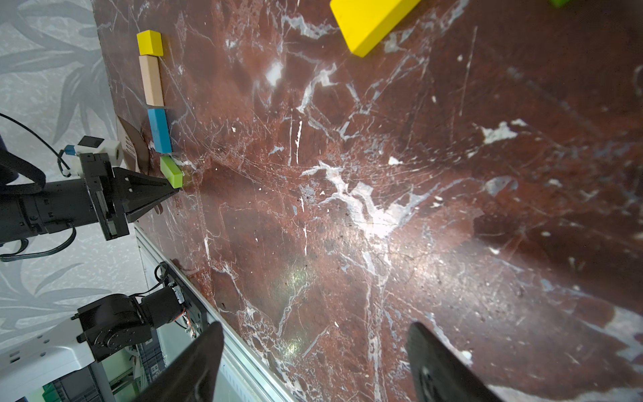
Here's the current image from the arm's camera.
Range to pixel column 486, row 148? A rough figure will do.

Looks like 0.11 meters.

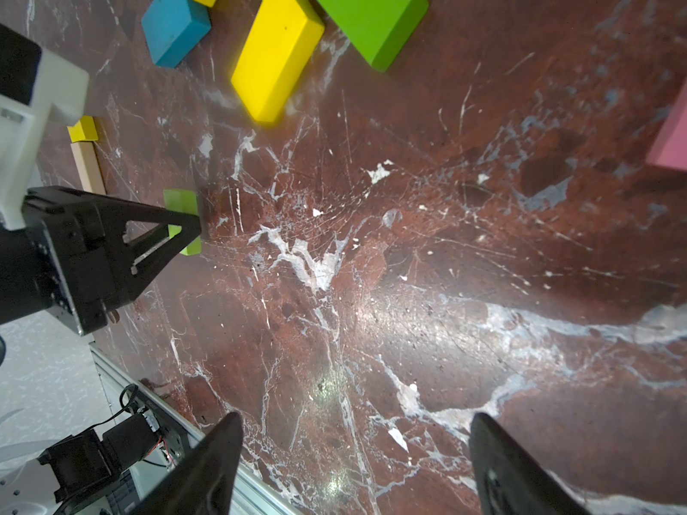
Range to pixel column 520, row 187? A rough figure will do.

Looks like 0.12 meters.

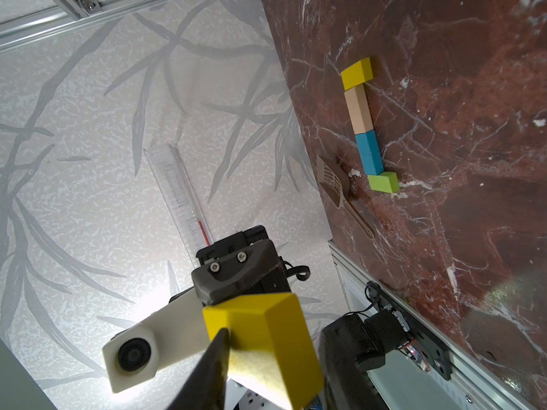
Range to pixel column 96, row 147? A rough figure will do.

Looks like 0.58 meters.

